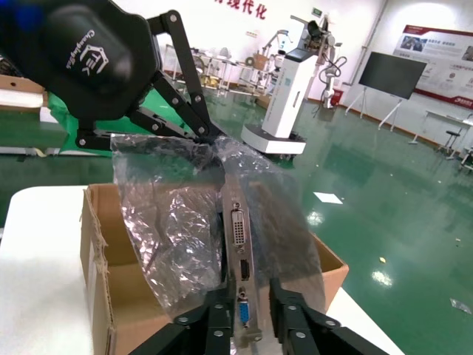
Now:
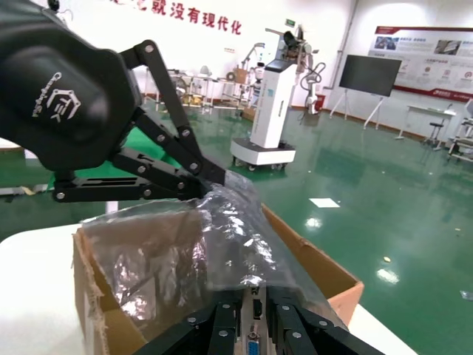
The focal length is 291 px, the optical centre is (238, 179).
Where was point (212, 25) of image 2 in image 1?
[237, 7]
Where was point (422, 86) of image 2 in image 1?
[444, 92]
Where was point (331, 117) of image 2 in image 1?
[346, 114]
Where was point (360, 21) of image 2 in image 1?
[389, 18]
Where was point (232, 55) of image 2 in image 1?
[254, 39]
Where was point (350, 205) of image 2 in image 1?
[353, 204]
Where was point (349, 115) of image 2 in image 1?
[365, 114]
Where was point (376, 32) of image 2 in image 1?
[404, 31]
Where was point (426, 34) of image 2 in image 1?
[456, 38]
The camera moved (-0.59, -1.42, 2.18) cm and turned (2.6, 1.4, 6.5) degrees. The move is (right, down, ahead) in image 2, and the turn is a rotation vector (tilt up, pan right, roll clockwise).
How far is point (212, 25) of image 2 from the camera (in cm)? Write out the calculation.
Match in image 1: (237, 7)
Lens distortion: small
Without the rotation = (237, 7) rotated by (-2.6, -1.4, -6.5) degrees = (212, 26)
Parallax in y = 26 − 25 = 1 px, too small to triangulate
Depth by eye ≈ 553.2 cm
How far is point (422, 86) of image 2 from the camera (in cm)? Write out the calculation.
Match in image 1: (444, 92)
Lens distortion: small
Without the rotation = (444, 92) rotated by (-2.6, -1.4, -6.5) degrees = (421, 86)
Parallax in x = 421 − 422 = -1 px, too small to triangulate
Depth by eye ≈ 559.2 cm
